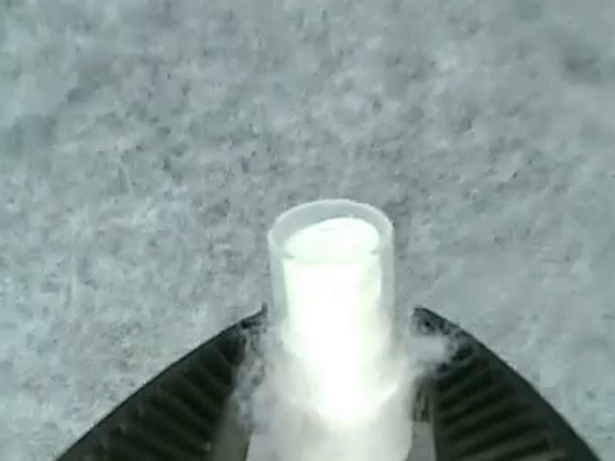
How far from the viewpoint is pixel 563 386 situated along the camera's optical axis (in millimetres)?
167

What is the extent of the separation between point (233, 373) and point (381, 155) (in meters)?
0.054

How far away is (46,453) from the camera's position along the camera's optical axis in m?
0.174

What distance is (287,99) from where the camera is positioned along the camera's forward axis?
142 mm

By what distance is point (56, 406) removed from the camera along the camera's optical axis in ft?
0.553

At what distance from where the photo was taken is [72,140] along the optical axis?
0.476 ft

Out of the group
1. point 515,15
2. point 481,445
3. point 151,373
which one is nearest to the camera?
point 481,445

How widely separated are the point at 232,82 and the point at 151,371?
68mm

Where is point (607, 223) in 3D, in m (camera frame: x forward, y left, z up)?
(0.153, -0.061, 0.001)

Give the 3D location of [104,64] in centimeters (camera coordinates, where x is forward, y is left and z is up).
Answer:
(13.9, 3.8, 3.1)

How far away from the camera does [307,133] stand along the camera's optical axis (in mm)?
145

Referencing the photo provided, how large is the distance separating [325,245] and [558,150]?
0.210 feet

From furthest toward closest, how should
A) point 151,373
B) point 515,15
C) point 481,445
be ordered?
1. point 151,373
2. point 515,15
3. point 481,445

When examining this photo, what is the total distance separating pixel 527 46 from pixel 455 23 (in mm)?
14

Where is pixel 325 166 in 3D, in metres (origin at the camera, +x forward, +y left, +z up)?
(0.147, -0.004, 0.013)

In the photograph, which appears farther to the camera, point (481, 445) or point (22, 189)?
point (22, 189)

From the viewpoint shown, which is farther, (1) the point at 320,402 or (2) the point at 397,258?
(2) the point at 397,258

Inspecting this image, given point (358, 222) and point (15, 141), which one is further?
point (15, 141)

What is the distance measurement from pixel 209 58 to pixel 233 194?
0.090 feet

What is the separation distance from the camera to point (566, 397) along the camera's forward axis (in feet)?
0.553

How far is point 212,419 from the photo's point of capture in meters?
0.107

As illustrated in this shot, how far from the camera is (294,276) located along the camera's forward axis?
0.107 metres
